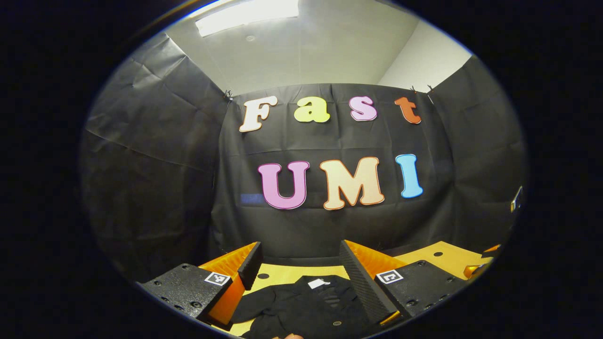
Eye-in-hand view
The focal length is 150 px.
**Question:** What's the camera depth reading for the surface at 288,163?
[A] 1249 millimetres
[B] 838 millimetres
[C] 563 millimetres
[D] 378 millimetres
**Answer:** B

**Question:** depth of the surface at 322,226
[A] 1116 millimetres
[B] 485 millimetres
[C] 320 millimetres
[D] 736 millimetres
**Answer:** D

**Question:** how far away is the surface at 209,245 from the camera in this shot
[A] 1202 millimetres
[B] 3615 millimetres
[C] 693 millimetres
[D] 2084 millimetres
**Answer:** C

**Question:** Where along the depth axis is the surface at 219,210, counting from the camera?
[A] 437 millimetres
[B] 844 millimetres
**Answer:** B

**Question:** How far from the camera would you say the surface at 281,165 is?
[A] 319 millimetres
[B] 518 millimetres
[C] 842 millimetres
**Answer:** C

**Question:** camera distance: the surface at 202,197 less than the surface at 197,228?
[A] No
[B] Yes
**Answer:** A

